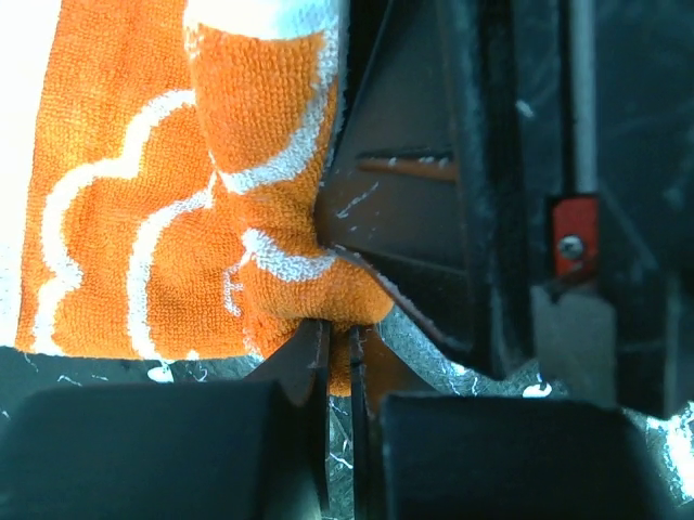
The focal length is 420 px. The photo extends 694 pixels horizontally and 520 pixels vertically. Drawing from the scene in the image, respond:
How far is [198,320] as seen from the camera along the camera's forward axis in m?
0.137

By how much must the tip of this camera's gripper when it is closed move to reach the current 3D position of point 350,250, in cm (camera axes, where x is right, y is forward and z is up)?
(0.2, -5.4, 2.2)

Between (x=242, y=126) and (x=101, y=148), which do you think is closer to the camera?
(x=242, y=126)

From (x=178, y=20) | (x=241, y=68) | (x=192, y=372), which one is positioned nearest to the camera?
(x=241, y=68)

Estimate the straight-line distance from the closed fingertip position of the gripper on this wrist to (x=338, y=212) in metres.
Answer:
0.061

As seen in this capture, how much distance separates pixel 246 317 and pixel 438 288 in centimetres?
8.6

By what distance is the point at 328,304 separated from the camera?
11.5 cm

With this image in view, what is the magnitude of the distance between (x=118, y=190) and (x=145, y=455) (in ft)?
0.414

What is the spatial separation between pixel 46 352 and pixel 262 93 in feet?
0.380

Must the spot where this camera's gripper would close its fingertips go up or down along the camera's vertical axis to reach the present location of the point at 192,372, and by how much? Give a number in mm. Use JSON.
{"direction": "down", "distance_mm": 20}

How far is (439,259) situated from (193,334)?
9.7 cm

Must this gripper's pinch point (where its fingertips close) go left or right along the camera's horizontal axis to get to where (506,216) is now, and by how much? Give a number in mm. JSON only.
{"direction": "right", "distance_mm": 19}

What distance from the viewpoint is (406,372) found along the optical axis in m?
0.087

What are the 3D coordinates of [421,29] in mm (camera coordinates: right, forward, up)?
(11, 63, 35)

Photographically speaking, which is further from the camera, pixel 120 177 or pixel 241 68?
pixel 120 177

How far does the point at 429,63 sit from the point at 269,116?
42 millimetres

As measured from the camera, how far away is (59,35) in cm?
12.9

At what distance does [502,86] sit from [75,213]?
5.47 inches

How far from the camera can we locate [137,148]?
5.28 inches

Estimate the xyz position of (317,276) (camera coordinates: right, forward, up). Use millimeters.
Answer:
(-8, 113, -3)

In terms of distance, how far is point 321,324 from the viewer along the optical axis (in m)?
0.117

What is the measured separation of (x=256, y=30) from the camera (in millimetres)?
83

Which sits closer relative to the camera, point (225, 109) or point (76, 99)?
point (225, 109)

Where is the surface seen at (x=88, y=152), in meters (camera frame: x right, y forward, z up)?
(-0.083, 0.133, 0.036)

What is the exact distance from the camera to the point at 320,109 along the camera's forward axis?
0.296ft

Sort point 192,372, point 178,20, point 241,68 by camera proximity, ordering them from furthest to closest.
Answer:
1. point 192,372
2. point 178,20
3. point 241,68

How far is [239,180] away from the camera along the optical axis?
104 mm
